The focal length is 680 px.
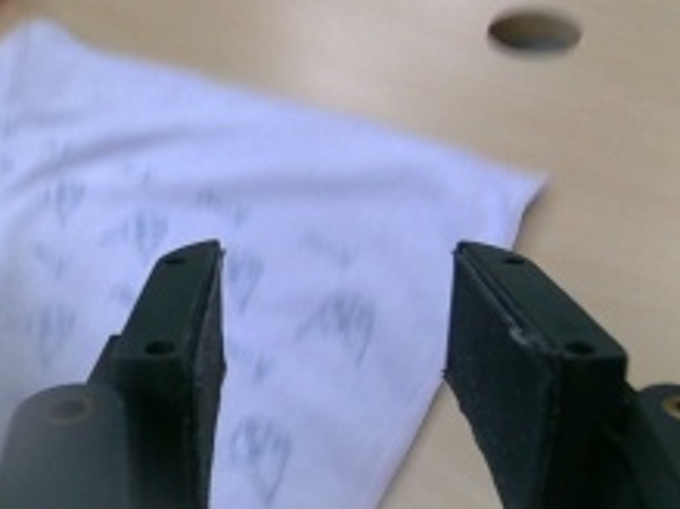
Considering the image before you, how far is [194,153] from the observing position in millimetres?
333

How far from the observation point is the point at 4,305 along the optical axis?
27.5 centimetres

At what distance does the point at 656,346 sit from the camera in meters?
0.24

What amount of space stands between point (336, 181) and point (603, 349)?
245 millimetres

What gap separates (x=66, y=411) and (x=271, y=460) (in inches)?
6.61

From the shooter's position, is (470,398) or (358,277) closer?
(470,398)

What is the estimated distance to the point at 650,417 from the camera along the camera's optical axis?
68 mm

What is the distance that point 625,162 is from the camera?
1.008 ft

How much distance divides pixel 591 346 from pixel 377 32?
0.35 metres

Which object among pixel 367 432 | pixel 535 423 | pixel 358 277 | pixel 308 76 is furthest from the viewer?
pixel 308 76

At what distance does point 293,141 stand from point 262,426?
0.505ft

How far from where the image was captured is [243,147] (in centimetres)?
33.3

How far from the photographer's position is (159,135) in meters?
0.35

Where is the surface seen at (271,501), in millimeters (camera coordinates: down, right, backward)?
(79, -22, -215)

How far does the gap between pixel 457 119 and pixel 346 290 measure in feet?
0.38

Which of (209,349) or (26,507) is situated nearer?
(26,507)

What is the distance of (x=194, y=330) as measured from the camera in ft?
0.25

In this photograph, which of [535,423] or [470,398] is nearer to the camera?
[535,423]

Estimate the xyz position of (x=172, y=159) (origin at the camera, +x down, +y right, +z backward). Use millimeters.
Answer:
(-47, -84, -331)

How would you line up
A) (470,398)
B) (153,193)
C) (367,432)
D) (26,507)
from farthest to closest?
1. (153,193)
2. (367,432)
3. (470,398)
4. (26,507)

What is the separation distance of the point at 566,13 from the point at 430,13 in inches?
2.97

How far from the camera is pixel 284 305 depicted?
0.873ft

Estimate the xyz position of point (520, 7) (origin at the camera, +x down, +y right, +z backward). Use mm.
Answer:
(-143, 103, -400)
